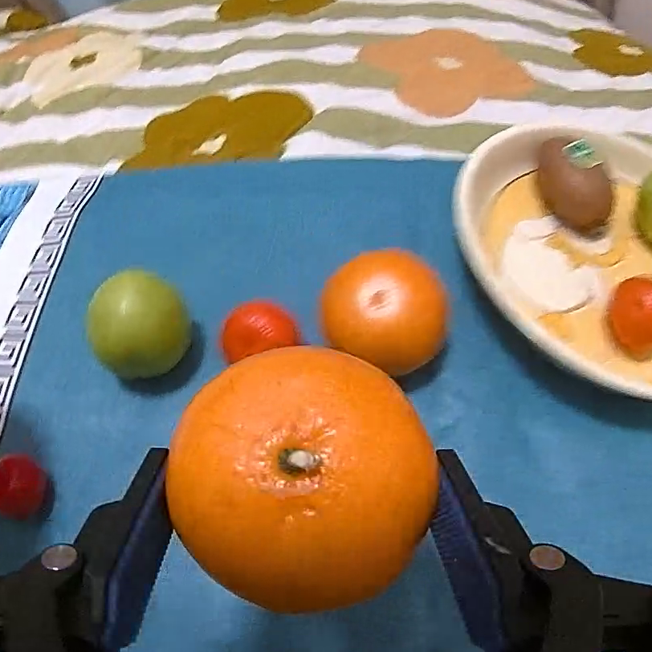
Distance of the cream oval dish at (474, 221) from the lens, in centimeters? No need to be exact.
About 24 centimeters.
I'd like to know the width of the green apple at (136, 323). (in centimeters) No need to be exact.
About 5 centimeters.
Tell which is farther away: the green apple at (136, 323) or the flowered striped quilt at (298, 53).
The flowered striped quilt.
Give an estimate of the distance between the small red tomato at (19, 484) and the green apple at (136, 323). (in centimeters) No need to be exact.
About 10 centimeters.
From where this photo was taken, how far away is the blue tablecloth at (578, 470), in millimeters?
About 196 millimeters.
